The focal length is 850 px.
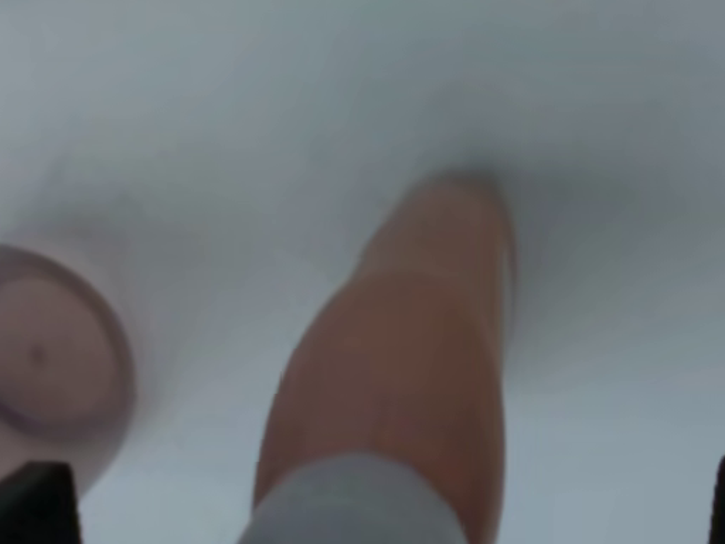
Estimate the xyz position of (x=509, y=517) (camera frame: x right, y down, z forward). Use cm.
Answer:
(3.5, 5.8, 20.2)

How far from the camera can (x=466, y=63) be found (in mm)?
178

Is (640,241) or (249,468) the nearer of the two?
(640,241)

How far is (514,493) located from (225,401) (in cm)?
7.2

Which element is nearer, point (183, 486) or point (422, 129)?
point (422, 129)

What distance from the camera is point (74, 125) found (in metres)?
0.197

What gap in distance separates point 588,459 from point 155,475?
10.6cm

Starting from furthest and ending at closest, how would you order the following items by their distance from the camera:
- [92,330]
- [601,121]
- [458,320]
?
[92,330] > [601,121] > [458,320]

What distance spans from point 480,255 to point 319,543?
3.28 inches

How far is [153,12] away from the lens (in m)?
0.188

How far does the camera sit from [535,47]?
6.89 inches

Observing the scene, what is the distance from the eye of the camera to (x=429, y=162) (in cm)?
18.5

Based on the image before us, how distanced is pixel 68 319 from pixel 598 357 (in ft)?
0.396

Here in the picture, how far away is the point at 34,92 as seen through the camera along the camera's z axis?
19.7 centimetres

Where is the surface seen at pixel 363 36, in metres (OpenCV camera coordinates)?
(0.000, -0.050, 0.181)

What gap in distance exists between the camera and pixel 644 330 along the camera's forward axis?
0.185 metres

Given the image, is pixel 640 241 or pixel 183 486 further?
pixel 183 486

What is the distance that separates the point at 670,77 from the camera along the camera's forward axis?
17.2 cm

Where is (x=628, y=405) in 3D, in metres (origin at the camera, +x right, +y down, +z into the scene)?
(0.059, 0.030, 0.190)

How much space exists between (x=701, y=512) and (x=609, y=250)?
6.5cm

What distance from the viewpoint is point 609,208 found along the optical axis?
0.180m

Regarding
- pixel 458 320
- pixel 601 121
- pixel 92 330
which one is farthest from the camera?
pixel 92 330

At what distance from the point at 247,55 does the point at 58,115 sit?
0.047 m
